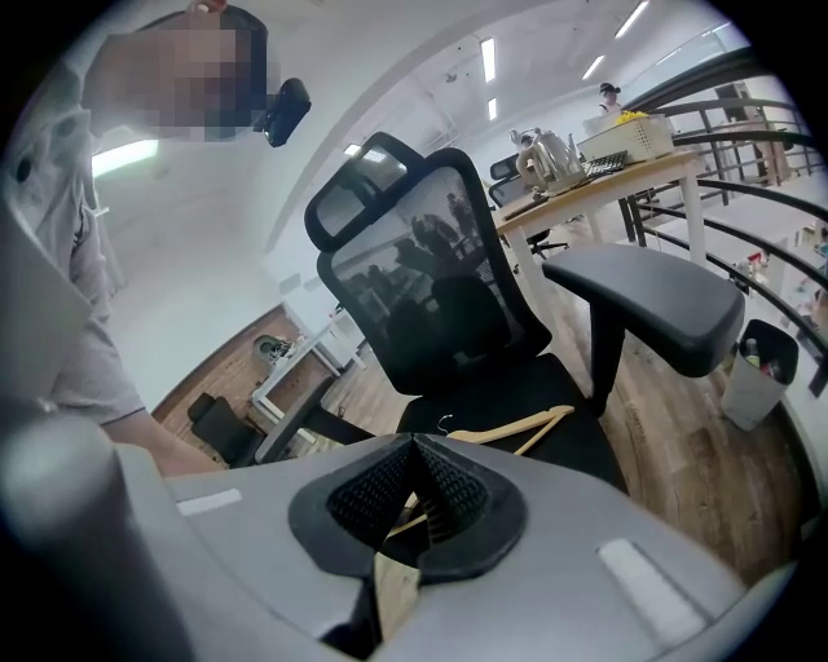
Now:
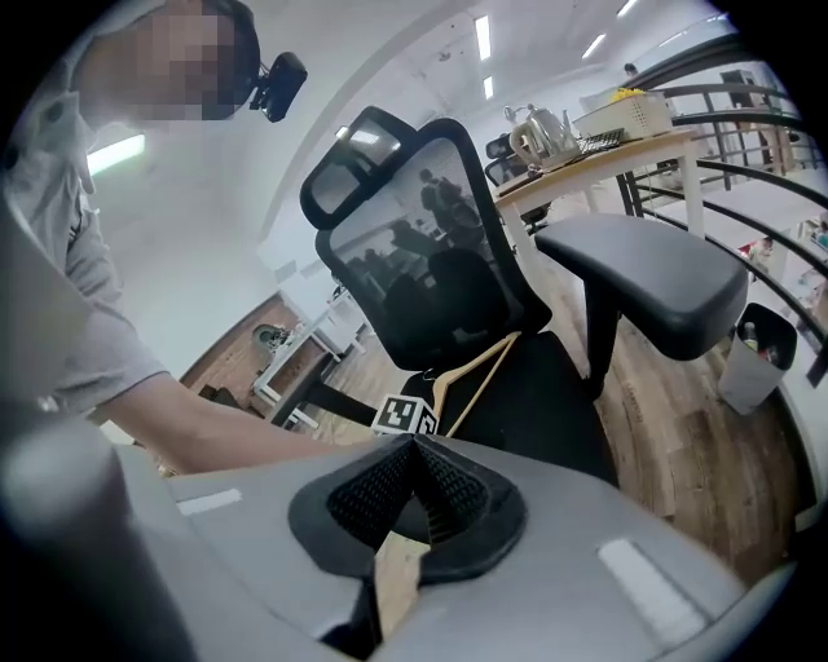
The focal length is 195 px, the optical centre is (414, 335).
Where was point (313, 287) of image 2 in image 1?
[316, 301]
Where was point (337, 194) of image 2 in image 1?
[341, 217]
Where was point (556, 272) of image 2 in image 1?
[559, 291]
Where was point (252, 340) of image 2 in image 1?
[253, 351]
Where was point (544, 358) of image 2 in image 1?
[545, 380]
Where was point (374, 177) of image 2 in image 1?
[378, 203]
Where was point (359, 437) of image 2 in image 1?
hidden
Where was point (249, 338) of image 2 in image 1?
[249, 348]
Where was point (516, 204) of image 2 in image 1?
[523, 228]
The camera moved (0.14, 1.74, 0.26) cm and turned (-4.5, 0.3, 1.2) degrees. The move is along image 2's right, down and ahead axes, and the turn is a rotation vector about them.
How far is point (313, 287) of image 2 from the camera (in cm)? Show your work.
Match in image 1: (316, 301)
Lens distortion: small
Without the rotation = (316, 301) rotated by (4.5, -0.3, -1.2) degrees = (312, 287)
Parallax in x = 312 - 313 = -1 px, too small to triangulate
Depth ≈ 280.4 cm
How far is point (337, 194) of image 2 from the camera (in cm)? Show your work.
Match in image 1: (341, 217)
Lens distortion: too large to triangulate
Depth ≈ 43.2 cm
